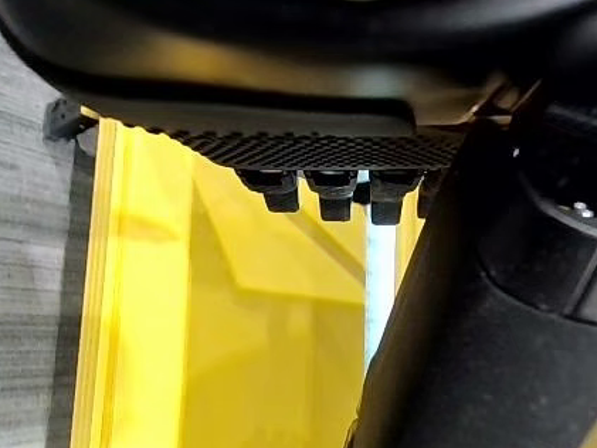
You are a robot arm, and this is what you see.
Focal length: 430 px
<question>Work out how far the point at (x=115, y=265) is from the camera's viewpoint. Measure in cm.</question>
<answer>About 46.4 centimeters.</answer>
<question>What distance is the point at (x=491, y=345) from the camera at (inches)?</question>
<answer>About 2.3 inches.</answer>
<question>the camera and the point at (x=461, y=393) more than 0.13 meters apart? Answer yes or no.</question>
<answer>No.</answer>
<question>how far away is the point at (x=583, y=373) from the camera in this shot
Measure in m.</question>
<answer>About 0.057 meters.</answer>
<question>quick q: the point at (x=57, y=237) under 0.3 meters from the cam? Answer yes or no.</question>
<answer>No.</answer>
